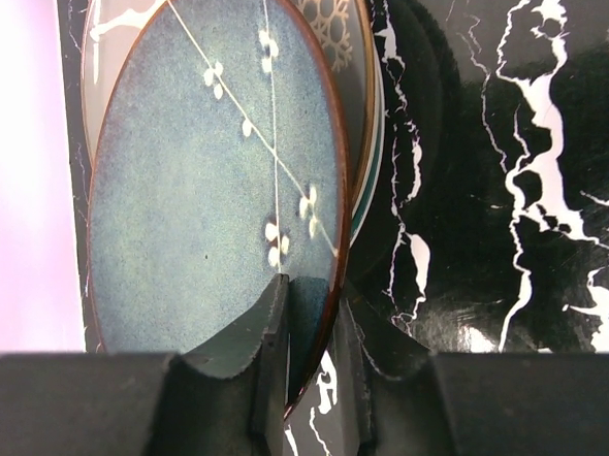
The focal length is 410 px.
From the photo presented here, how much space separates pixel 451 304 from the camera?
0.575 feet

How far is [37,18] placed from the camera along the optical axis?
44.8 centimetres

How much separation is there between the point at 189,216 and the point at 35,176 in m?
0.346

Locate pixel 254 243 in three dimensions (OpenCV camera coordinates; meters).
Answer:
(-0.020, 0.006, 0.163)

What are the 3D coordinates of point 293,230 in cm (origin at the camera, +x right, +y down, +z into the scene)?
(-0.4, 0.1, 14.2)

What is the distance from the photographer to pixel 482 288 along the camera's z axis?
167 mm

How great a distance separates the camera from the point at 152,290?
8.57 inches

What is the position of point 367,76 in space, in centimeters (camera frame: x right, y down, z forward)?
(2.2, -5.2, 13.7)

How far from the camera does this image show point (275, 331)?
92mm

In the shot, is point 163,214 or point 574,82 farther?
point 163,214

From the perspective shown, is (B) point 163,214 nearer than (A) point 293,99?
No

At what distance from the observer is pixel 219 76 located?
0.178 meters

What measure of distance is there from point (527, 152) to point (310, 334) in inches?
4.29

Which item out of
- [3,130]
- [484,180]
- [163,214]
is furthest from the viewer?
[3,130]

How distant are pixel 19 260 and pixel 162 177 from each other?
323 mm

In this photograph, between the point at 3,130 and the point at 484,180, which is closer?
the point at 484,180

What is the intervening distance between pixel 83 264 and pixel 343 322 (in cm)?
36.3

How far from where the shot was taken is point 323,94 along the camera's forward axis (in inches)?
5.05

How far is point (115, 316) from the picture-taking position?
0.779ft

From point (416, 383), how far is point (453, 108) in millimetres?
158

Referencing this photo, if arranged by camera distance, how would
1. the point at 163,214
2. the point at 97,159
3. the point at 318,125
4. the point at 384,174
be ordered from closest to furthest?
the point at 318,125 → the point at 384,174 → the point at 163,214 → the point at 97,159

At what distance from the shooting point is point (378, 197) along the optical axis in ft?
0.636

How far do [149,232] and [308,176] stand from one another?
0.123 meters
